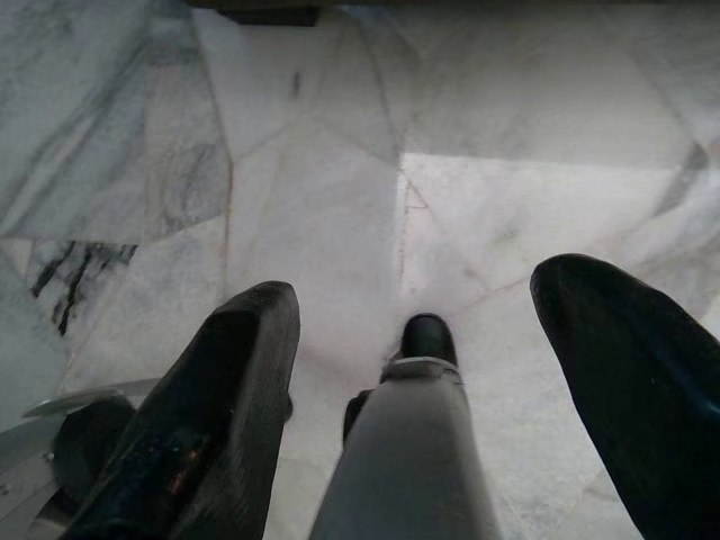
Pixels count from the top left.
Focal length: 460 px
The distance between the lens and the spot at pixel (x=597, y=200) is 583 millimeters.
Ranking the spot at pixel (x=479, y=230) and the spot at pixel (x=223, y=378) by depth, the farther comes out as the spot at pixel (x=479, y=230).
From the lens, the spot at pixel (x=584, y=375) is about 84 millimeters away.
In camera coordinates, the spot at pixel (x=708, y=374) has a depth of 57 millimeters.
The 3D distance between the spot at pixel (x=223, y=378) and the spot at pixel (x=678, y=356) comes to 63 millimeters.
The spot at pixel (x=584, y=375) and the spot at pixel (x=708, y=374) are 28 millimeters apart.
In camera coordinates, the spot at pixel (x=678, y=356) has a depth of 61 millimeters.
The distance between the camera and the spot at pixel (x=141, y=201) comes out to 677 millimeters.
